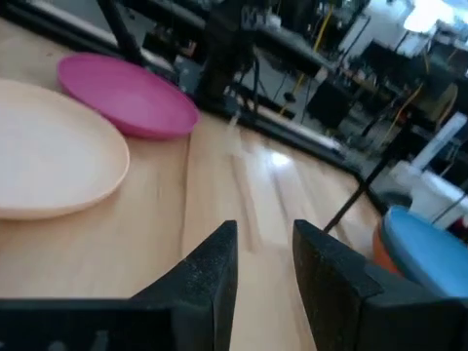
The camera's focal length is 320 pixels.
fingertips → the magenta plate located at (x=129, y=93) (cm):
42.7
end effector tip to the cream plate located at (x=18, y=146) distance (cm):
27.1
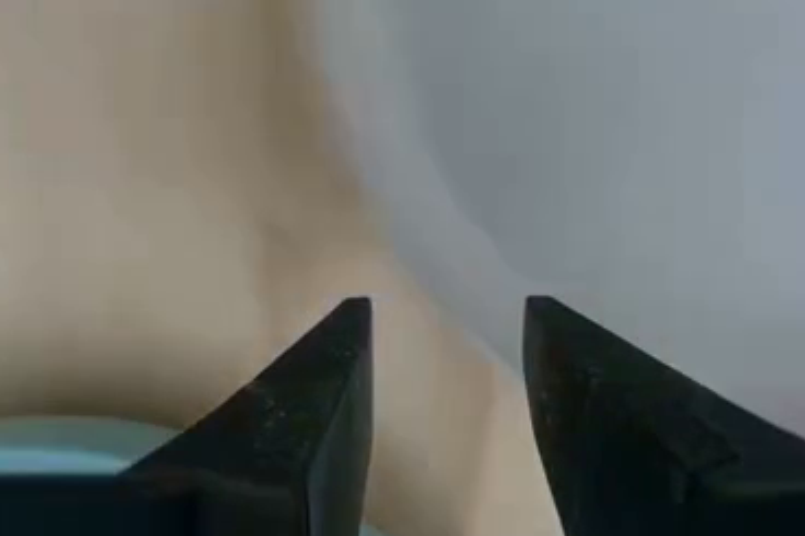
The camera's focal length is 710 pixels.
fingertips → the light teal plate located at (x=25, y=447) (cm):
8.4
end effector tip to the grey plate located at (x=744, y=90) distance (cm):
6.4
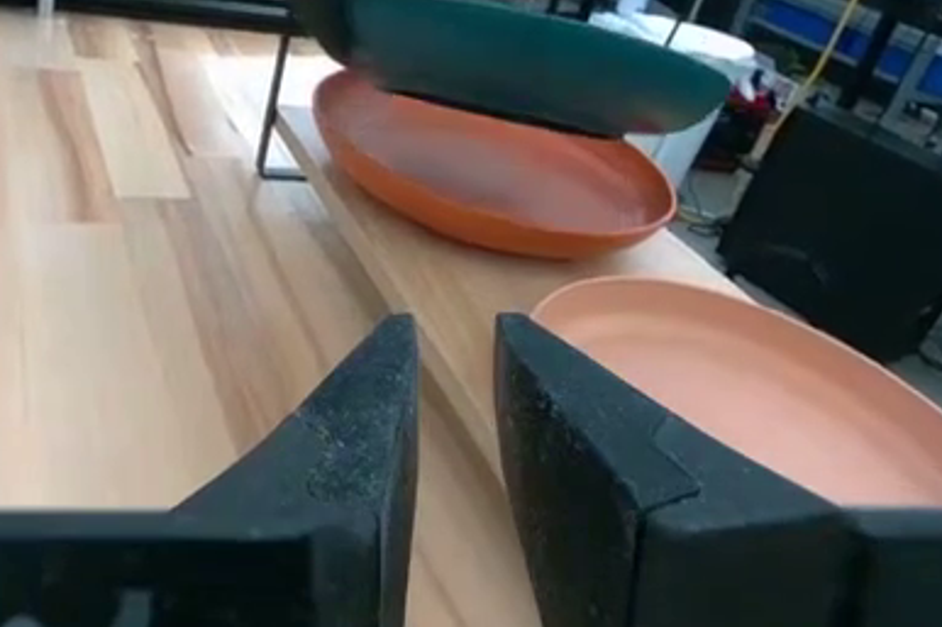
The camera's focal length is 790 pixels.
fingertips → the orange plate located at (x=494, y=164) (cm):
34.0
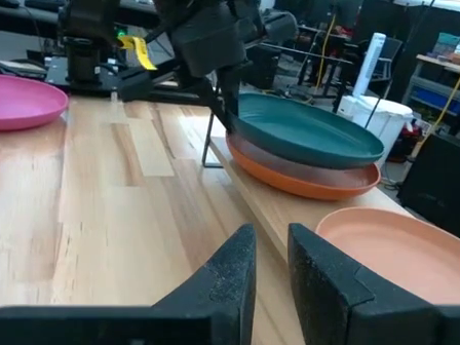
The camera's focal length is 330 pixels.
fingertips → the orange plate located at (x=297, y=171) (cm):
25.4
